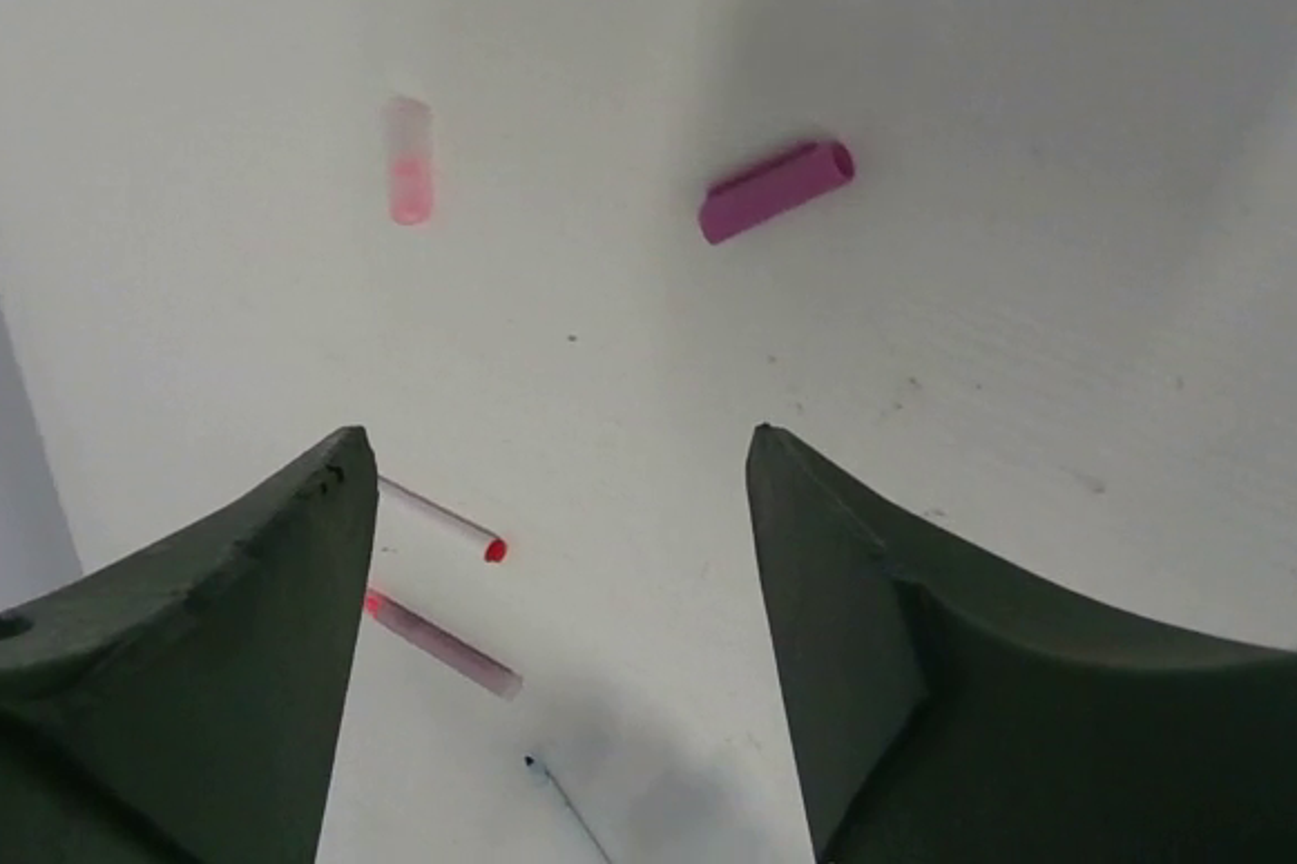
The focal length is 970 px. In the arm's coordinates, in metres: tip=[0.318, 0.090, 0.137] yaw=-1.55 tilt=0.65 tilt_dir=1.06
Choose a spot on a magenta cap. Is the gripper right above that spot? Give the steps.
Magenta cap: pixel (813, 166)
Going straight down, the gripper lands at: (837, 189)
Gap right in the image ≈ -0.006 m
Gap up in the image ≈ 0.004 m
Image right, in the arm's axes = (cos(yaw), sin(yaw)) = (cos(-1.55), sin(-1.55)) = (0.021, -1.000)
Image up, in the arm's axes = (-sin(yaw), cos(yaw)) = (1.000, 0.021)
Move = gap right × image right + gap up × image up = -0.006 × (0.021, -1.000) + 0.004 × (1.000, 0.021) = (0.004, 0.006) m
Target = tip + move = (0.318, 0.090) + (0.004, 0.006) = (0.322, 0.096) m
Length of the move = √(0.004² + 0.006²) = 0.007 m
Lined up (within 0.02 m)? 0.007 < 0.02, so yes
